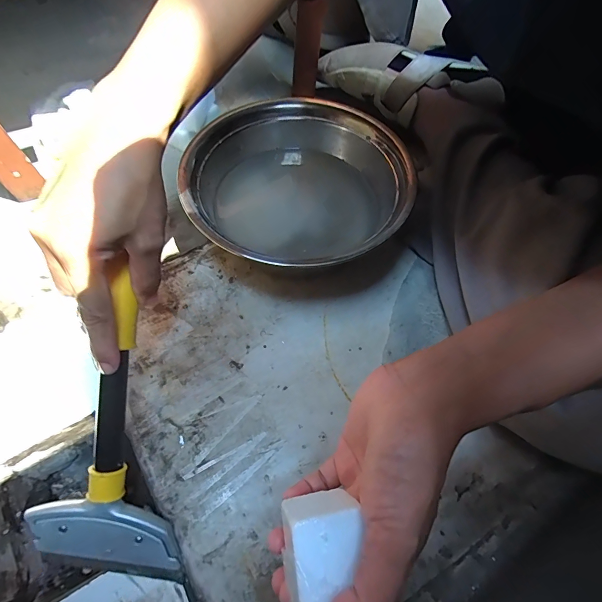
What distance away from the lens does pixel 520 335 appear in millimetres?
195

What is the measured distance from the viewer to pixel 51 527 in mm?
247

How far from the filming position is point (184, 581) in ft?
0.85

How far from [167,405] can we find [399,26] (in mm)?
525

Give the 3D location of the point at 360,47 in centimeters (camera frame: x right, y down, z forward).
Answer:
(7.8, -33.1, 47.2)

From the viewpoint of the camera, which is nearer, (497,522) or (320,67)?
(497,522)

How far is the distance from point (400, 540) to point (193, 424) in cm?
20.8

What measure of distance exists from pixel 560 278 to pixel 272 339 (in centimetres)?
23.9

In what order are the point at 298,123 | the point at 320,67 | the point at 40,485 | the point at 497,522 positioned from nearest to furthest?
the point at 497,522, the point at 40,485, the point at 298,123, the point at 320,67

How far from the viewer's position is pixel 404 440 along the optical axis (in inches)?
6.58

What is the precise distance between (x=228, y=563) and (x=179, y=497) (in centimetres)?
6.1

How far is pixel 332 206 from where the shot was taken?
1.335 feet

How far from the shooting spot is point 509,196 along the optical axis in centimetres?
32.2

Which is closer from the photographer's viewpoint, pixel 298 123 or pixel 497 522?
pixel 497 522

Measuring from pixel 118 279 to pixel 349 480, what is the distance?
0.20m

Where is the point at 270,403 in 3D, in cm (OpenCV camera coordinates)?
(-2.7, 9.2, 32.4)

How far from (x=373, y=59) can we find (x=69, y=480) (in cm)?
58.6

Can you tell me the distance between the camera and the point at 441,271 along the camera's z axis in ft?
1.22

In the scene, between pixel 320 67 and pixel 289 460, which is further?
pixel 320 67

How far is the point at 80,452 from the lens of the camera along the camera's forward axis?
329 millimetres

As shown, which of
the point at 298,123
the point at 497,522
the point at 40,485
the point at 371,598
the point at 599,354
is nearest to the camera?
the point at 371,598

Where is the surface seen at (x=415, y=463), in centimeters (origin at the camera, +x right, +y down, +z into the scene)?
(5.1, 7.3, 16.1)

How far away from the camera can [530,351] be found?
0.19 metres
